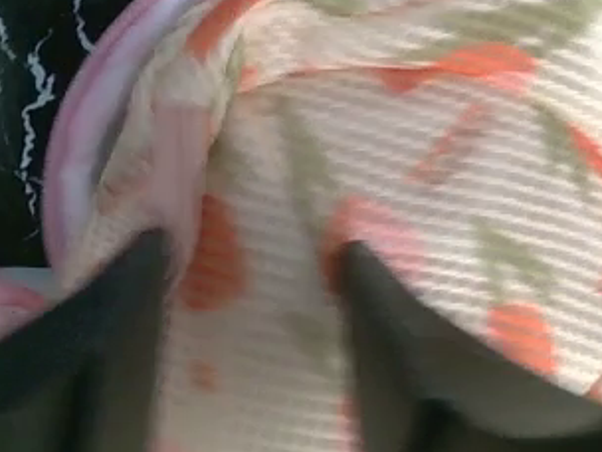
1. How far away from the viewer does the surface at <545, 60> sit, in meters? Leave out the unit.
0.156
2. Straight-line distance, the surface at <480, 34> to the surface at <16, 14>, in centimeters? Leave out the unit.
9.6
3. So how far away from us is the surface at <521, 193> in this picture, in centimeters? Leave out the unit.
15.7
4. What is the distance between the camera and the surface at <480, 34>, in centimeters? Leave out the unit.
15.2
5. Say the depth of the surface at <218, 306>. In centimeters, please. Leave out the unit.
14.3
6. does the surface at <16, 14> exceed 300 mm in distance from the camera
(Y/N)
N
